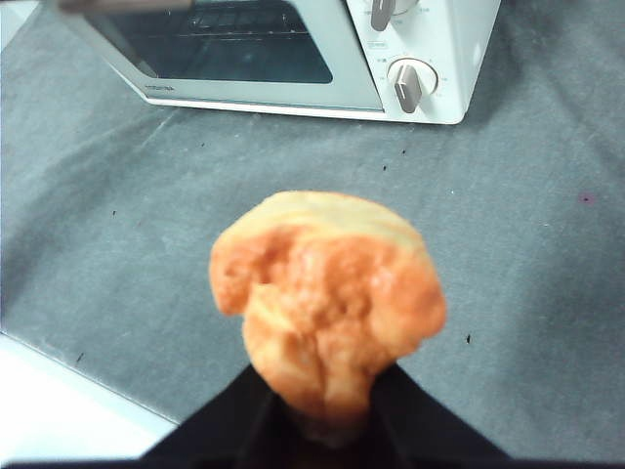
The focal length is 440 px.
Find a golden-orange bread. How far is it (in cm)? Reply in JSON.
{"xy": [327, 294], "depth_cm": 8.1}
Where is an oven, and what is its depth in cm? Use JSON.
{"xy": [430, 50], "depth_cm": 29.4}
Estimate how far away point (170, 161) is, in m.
0.496
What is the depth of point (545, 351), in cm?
28.6
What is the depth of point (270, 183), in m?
0.431
